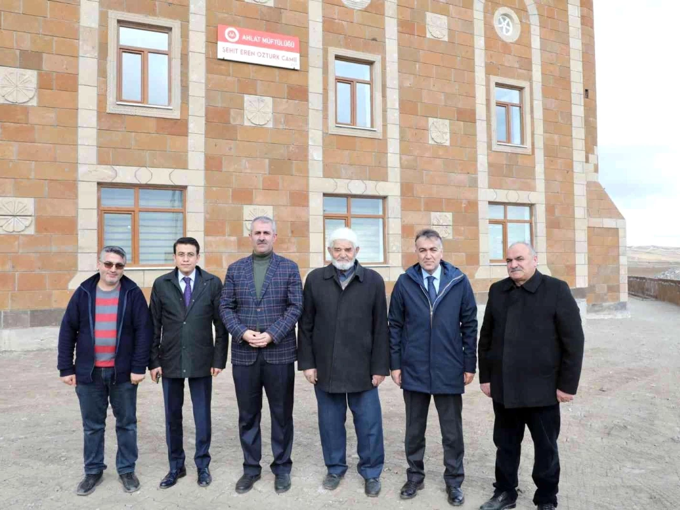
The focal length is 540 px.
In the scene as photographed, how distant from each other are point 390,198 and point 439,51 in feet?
12.4

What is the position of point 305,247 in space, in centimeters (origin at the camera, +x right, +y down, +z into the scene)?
(-71, -16, 1123)

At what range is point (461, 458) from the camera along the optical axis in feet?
12.5

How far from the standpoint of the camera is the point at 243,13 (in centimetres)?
1088

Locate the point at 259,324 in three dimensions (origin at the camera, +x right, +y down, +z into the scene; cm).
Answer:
(-59, 51, 398)

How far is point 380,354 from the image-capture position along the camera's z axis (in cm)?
396

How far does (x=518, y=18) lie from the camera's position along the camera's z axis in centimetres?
1393

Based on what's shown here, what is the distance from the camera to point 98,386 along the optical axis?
12.8ft

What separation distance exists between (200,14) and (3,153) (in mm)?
4407

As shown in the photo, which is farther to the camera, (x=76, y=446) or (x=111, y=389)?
(x=76, y=446)

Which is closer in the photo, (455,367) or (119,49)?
(455,367)

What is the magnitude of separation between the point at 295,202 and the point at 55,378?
17.9 ft

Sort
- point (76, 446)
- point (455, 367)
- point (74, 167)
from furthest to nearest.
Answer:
point (74, 167) → point (76, 446) → point (455, 367)

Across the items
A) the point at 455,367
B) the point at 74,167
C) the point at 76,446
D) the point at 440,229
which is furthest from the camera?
the point at 440,229

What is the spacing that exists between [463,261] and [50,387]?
891 cm

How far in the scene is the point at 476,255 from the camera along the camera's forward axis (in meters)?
13.0

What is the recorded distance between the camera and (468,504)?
369 cm

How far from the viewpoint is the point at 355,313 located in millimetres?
3935

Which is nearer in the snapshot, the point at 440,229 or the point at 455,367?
the point at 455,367

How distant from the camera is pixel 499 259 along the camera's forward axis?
13.6 meters

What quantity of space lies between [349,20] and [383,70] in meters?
1.28

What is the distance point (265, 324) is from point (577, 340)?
212 centimetres

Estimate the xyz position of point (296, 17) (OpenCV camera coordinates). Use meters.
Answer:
(-0.91, -4.95, 11.31)
